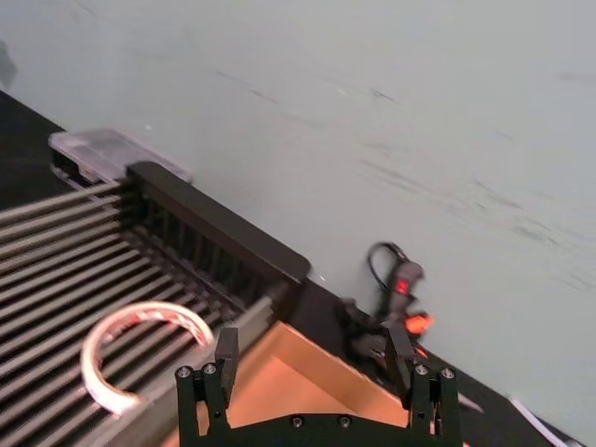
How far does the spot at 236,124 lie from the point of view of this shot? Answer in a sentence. The depth is 410mm.
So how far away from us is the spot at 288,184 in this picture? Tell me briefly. Roughly 401mm from the viewpoint.
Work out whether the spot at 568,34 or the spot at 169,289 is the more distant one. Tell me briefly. Looks like the spot at 169,289.
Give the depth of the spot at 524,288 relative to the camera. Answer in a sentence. It's roughly 312mm from the lens.
